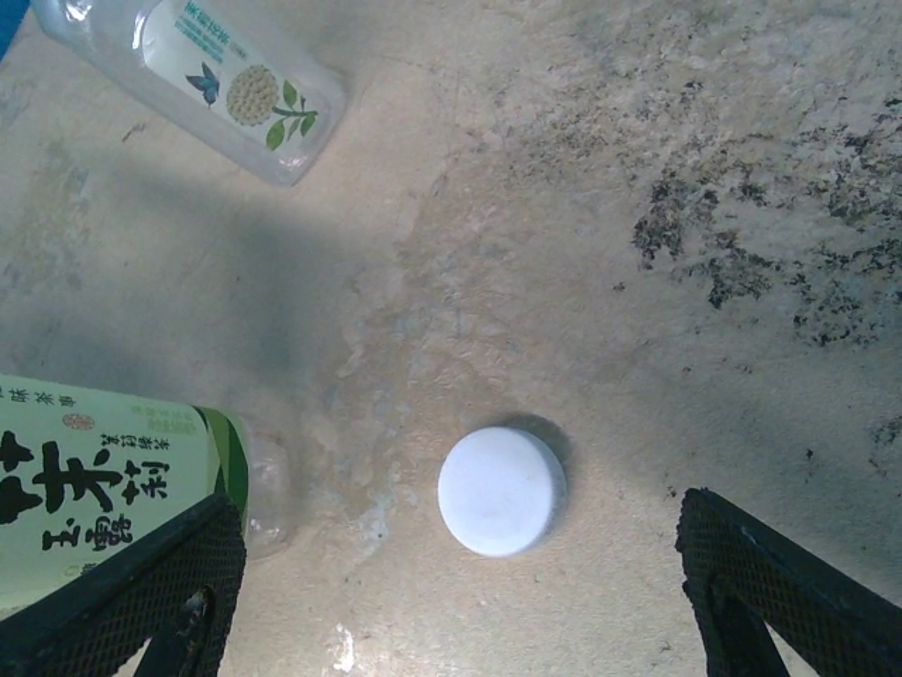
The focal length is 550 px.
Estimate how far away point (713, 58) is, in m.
0.18
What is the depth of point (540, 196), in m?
0.20
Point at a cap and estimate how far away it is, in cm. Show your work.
Position in the image: (501, 490)
Opposite edges: (466, 546), (532, 434)
Apparent size = sqrt((532 - 466)^2 + (546 - 434)^2) = 130 px
True size: about 4.0 cm
Depth = focal length * true size / apparent size = 550 * 4.0 / 130 = 16.9 cm
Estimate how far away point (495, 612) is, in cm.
17.2
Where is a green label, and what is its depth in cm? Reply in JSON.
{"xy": [99, 487], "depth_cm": 14.6}
